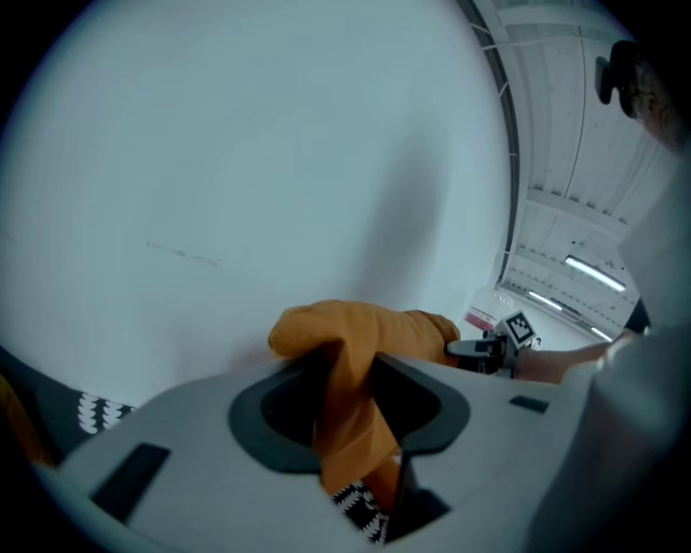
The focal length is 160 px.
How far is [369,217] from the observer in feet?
0.986

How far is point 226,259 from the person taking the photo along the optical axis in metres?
0.184

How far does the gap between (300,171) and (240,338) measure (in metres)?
0.271

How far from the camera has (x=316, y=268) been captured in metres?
0.272

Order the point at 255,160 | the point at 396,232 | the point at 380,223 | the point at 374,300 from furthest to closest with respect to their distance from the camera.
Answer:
the point at 374,300 > the point at 396,232 > the point at 380,223 > the point at 255,160

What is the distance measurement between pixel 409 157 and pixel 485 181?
0.758m

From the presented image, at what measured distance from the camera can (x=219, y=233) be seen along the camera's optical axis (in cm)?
16.9

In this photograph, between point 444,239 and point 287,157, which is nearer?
point 287,157

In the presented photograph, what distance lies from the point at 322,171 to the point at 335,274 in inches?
6.93

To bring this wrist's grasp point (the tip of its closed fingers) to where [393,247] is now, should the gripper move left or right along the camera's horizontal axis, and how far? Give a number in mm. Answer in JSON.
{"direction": "right", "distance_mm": 103}

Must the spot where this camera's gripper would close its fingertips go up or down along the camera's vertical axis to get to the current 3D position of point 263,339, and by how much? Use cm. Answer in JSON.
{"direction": "down", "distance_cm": 5.9}

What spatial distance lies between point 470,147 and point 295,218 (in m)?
0.750

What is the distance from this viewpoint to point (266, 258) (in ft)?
0.708

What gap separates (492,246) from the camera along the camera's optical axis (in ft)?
4.345

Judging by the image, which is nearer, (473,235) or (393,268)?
(393,268)

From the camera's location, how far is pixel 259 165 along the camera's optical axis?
16.7 cm

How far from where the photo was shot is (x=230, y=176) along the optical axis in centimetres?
15.2

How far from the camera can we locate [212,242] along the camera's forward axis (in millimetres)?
166

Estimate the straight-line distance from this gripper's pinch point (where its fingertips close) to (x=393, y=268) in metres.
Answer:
0.320

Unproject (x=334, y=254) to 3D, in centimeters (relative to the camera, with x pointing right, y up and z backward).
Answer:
(-2.2, 3.7, -28.3)

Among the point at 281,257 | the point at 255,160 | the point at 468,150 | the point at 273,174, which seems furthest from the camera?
the point at 468,150

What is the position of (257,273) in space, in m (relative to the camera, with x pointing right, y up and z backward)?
(-0.127, 0.002, -0.215)

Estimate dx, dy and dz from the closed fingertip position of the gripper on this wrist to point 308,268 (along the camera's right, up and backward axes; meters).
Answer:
(-0.071, 0.065, -0.152)

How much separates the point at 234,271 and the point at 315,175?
17.7 cm

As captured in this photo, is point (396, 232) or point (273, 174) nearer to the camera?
point (273, 174)

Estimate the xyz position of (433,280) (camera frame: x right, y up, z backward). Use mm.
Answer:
(337, -20, -591)

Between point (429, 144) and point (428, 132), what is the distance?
3.1cm
